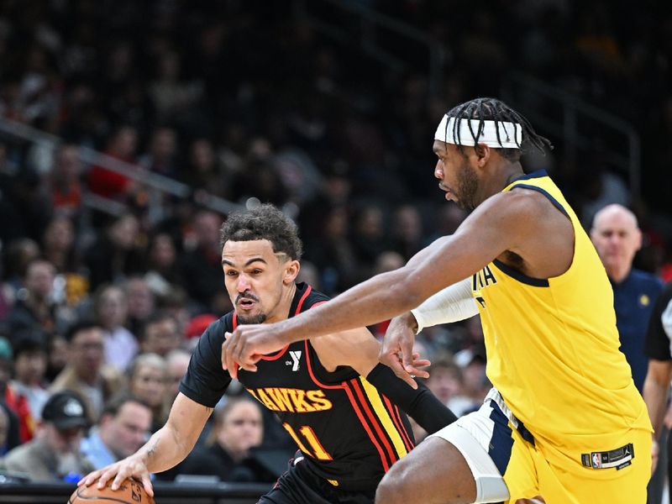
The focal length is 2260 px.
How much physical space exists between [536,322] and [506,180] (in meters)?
0.57

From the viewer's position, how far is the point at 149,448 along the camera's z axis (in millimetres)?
9609

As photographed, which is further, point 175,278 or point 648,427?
point 175,278

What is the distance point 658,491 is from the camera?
1362cm

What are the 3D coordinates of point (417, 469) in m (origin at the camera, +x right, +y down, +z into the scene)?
(0.29, 0.78, 8.08)

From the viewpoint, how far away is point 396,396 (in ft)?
30.2

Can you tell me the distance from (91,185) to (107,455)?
8231 mm

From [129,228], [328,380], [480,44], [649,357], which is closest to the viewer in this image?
[328,380]

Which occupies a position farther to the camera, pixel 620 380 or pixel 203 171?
pixel 203 171

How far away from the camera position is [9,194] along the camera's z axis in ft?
67.3

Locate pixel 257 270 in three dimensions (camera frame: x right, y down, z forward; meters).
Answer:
(-0.33, 0.08, 9.41)

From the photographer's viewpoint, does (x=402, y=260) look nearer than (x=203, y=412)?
No

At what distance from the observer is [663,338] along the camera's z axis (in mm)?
11367

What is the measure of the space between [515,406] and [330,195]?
1658 centimetres

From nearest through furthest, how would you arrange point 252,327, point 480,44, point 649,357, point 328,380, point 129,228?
point 252,327
point 328,380
point 649,357
point 129,228
point 480,44

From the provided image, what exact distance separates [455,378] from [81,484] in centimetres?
863

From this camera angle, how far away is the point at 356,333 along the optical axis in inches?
361

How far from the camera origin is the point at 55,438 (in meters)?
14.5

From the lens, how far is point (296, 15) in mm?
30359

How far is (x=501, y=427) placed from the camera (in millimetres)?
8406

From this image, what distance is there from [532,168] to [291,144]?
3.21m

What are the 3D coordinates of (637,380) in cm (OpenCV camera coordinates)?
(165, 70, 1237)

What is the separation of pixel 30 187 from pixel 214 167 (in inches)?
143
